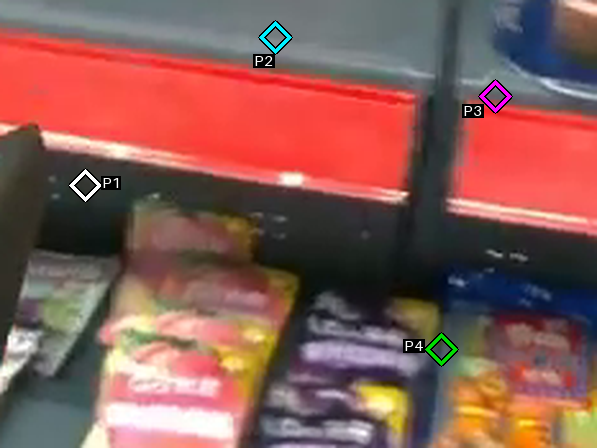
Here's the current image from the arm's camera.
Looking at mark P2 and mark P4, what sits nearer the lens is mark P2.
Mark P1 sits 77.7 centimetres from the camera.
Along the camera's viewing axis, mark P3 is 29.3 centimetres out.
